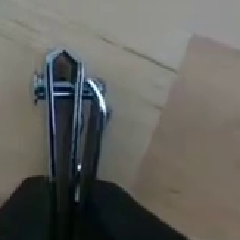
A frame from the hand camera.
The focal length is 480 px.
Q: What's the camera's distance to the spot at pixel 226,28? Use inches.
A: 4.0 in or so.
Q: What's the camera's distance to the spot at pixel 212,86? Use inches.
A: 4.1 in or so.
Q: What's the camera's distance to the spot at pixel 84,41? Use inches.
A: 3.8 in or so.
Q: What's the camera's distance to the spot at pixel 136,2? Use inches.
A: 3.8 in or so.
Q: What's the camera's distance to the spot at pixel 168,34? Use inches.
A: 3.9 in or so.
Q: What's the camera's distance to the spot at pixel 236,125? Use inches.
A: 4.2 in or so.
